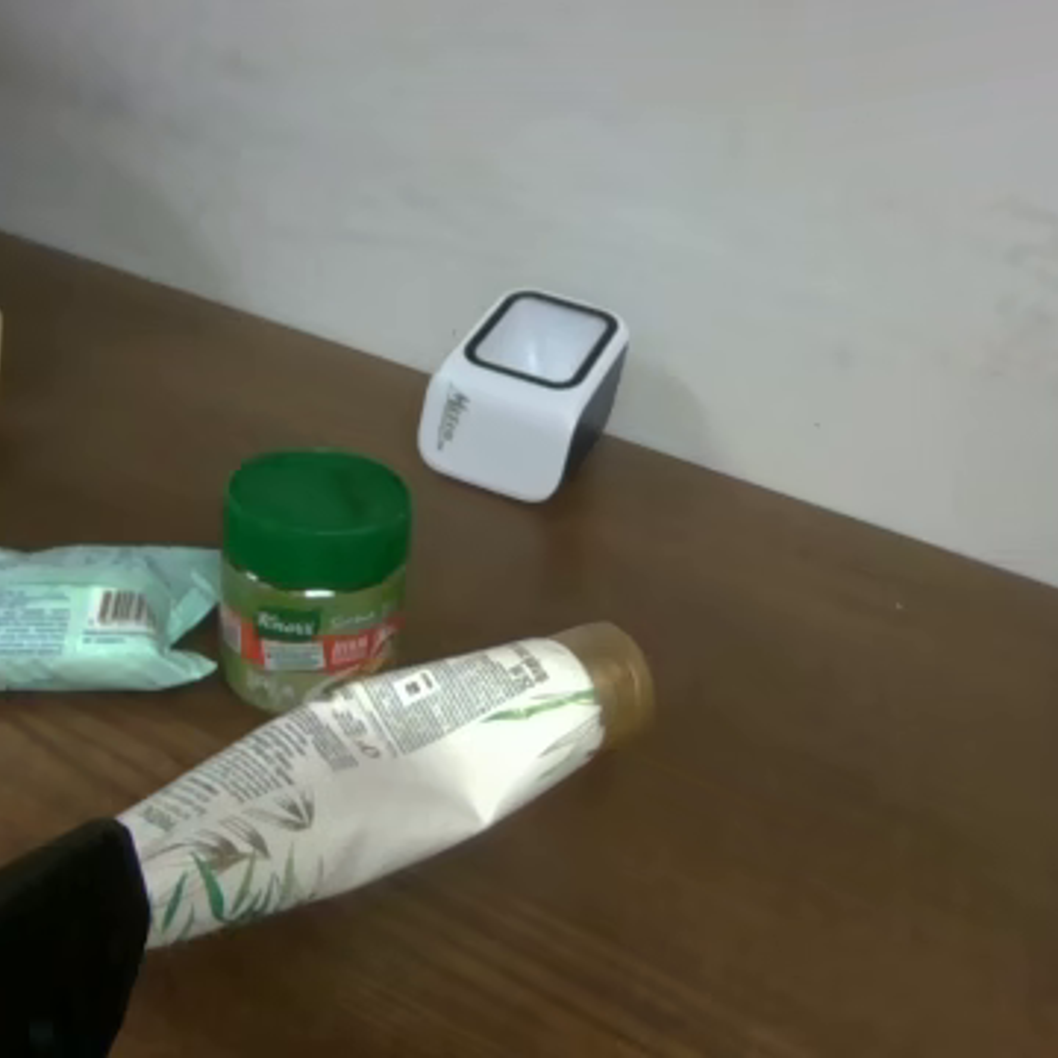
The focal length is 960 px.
To pick up the ribbed green lid, how wide is it across? Give it in centimeters. Leave out the unit.
6.1
